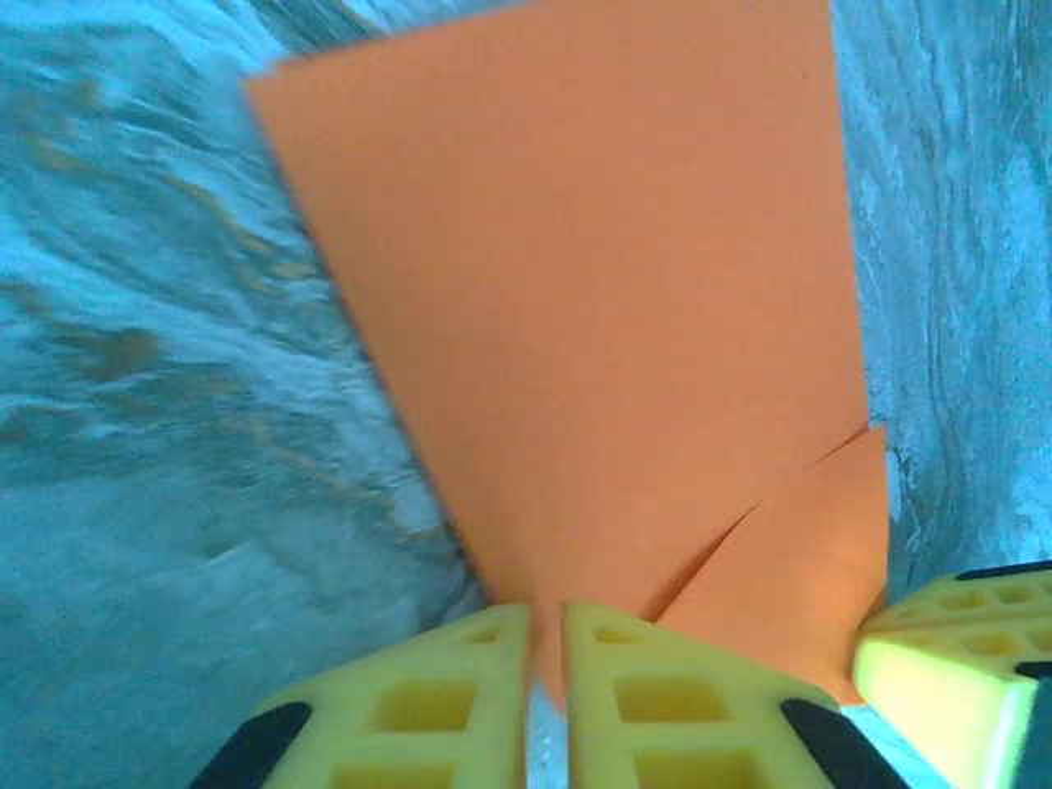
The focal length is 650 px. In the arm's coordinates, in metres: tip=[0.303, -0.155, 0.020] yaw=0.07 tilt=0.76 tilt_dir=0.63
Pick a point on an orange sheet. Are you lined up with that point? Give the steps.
Orange sheet: at (576, 204)
Where the gripper would land, going straight down: (516, 623)
Gap right in the image ≈ 0.009 m
Gap up in the image ≈ 0.063 m
Image right, in the arm's axes = (cos(yaw), sin(yaw)) = (cos(0.07), sin(0.07)) = (0.998, 0.070)
Image up, in the arm's axes = (-sin(yaw), cos(yaw)) = (-0.070, 0.998)
Move = gap right * image right + gap up * image up = 0.009 * (0.998, 0.070) + 0.063 * (-0.070, 0.998) = (0.005, 0.064) m
New position = tip + move = (0.303, -0.155) + (0.005, 0.064) = (0.308, -0.091) m
Length of the move = sqrt(0.005^2 + 0.064^2) = 0.064 m
Lined up (within 0.02 m)? 0.064 >= 0.02, so no
